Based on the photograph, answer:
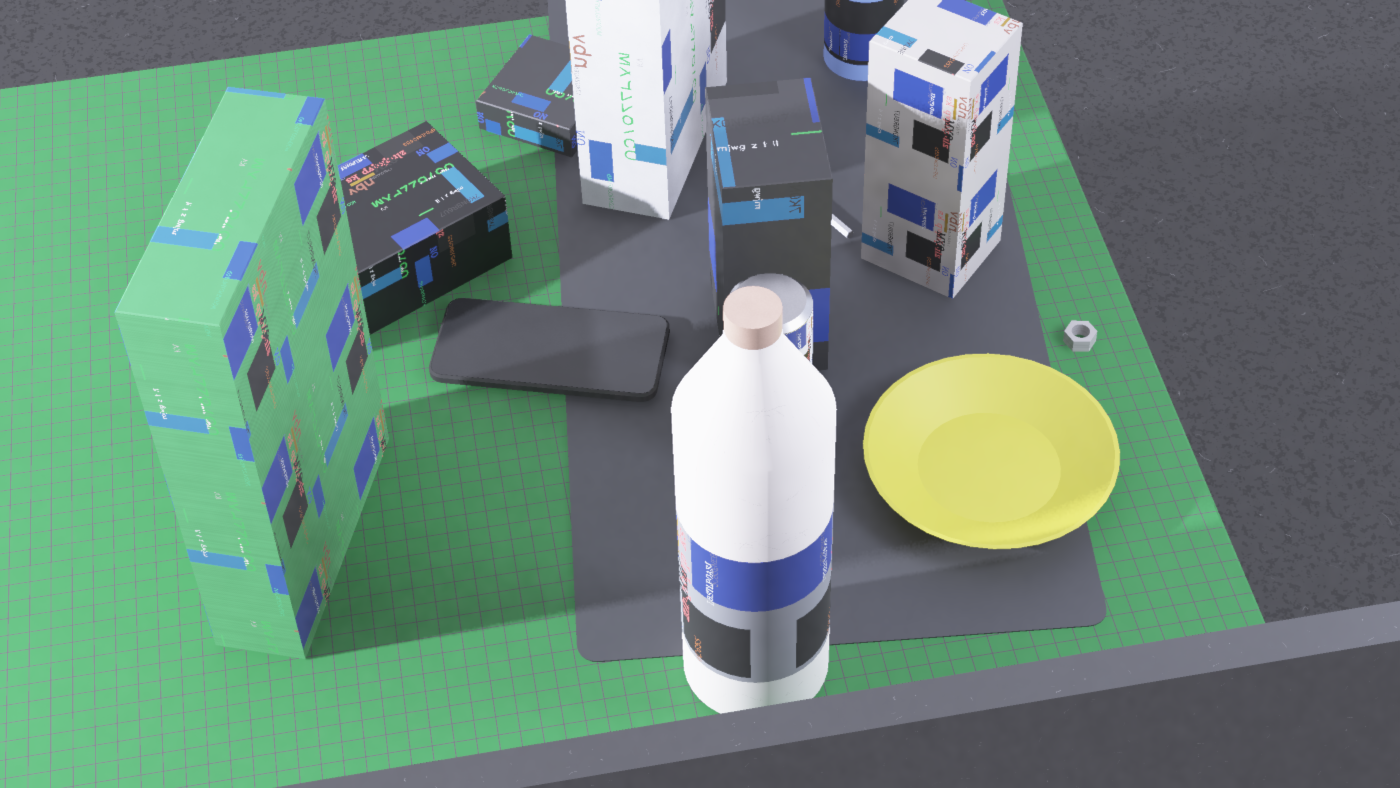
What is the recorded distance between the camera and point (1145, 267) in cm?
250.2

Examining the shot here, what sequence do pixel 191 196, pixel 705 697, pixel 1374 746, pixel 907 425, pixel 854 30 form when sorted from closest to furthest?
1. pixel 1374 746
2. pixel 191 196
3. pixel 705 697
4. pixel 907 425
5. pixel 854 30

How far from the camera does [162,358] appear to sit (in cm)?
124.3

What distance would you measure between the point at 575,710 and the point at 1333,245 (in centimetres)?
138.7

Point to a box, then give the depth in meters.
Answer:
(769, 193), 1.454 meters

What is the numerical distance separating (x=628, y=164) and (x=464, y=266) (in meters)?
0.14

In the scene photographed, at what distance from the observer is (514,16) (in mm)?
2803

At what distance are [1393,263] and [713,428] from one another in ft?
4.85

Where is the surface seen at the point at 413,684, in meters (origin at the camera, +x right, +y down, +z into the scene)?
(-0.174, 0.176, 1.423)

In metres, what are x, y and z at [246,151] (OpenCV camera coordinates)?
(-0.251, -0.134, 1.301)

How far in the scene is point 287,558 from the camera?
1.38 metres

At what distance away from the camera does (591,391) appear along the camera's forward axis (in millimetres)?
1566

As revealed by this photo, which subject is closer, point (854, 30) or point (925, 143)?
point (925, 143)

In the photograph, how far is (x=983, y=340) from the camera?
1598mm

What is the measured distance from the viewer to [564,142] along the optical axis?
1.72 m

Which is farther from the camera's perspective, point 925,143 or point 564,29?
point 564,29

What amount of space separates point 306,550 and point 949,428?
0.43 m

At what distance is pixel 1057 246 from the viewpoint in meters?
1.66
